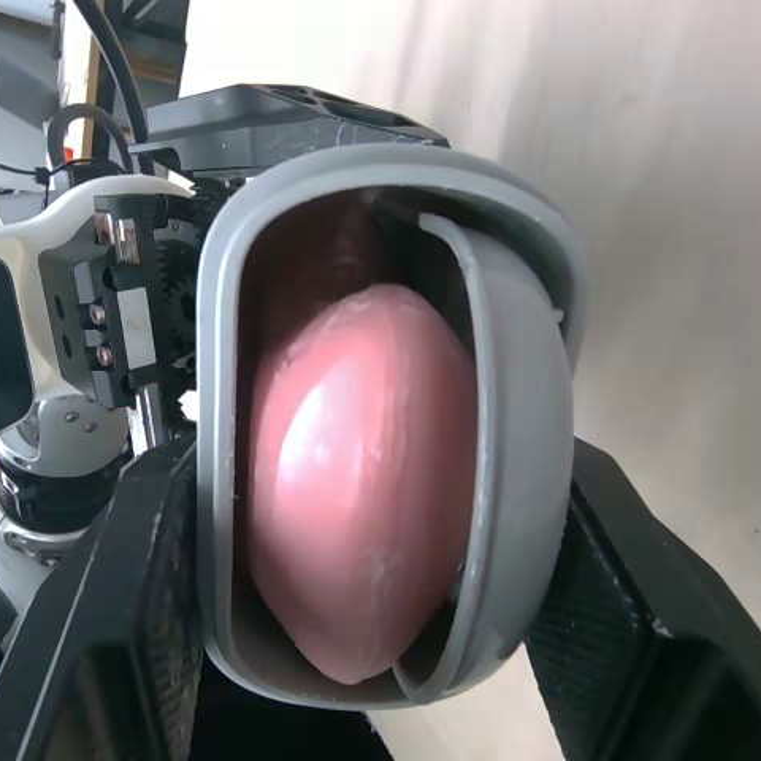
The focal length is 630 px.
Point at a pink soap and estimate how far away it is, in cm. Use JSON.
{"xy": [367, 478], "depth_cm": 5.8}
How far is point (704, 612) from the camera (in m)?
0.058
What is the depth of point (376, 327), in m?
0.061
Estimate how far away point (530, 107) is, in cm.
18.2
